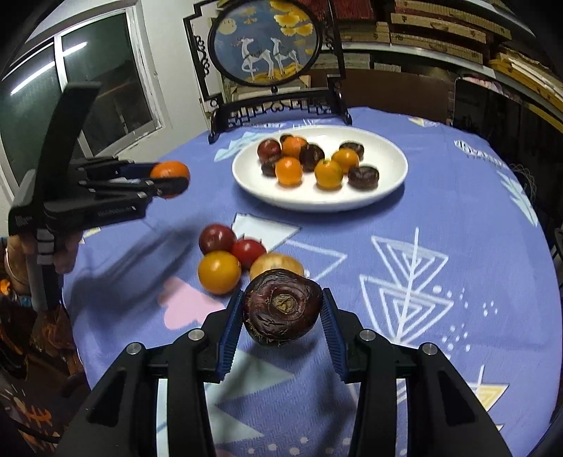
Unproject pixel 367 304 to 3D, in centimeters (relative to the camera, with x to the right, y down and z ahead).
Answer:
(6.8, 5.3, 16.1)

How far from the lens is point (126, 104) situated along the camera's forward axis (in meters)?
0.932

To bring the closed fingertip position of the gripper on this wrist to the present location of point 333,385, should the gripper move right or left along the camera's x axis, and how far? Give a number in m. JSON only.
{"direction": "right", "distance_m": 0.033}

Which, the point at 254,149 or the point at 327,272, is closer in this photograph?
the point at 327,272

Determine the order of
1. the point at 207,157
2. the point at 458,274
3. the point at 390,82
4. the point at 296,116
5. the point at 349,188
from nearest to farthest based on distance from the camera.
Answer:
the point at 458,274, the point at 349,188, the point at 207,157, the point at 296,116, the point at 390,82

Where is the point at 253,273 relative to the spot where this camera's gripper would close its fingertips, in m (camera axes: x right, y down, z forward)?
(-0.025, -0.010, 0.038)

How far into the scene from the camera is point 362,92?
97.2cm

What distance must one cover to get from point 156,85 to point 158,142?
408 millimetres

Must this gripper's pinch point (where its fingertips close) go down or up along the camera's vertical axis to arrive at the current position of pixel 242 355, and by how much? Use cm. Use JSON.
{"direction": "down", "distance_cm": 5.2}

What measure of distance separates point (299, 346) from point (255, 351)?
0.110ft

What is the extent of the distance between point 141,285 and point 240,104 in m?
0.544

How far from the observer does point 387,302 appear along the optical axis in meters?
0.158

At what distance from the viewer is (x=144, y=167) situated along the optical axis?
0.191 meters

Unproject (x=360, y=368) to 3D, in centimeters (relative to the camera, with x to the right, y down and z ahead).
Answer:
(2.6, 4.3, 6.0)

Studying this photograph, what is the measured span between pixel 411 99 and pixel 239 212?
3.849 feet

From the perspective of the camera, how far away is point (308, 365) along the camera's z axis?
134mm

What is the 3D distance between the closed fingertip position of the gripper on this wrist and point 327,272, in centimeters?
7.3

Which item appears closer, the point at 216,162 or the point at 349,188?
the point at 349,188

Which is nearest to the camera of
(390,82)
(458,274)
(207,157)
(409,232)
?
(458,274)

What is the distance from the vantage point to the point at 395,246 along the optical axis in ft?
0.647

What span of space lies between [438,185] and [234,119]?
0.555m

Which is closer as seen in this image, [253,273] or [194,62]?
[253,273]

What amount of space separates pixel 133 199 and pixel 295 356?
0.533 feet

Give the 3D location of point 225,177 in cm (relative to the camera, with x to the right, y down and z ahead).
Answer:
(-10.0, -10.6, 35.6)

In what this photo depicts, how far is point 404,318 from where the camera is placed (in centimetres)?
14.4

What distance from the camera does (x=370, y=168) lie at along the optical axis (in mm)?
251

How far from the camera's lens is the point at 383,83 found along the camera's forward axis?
0.865m
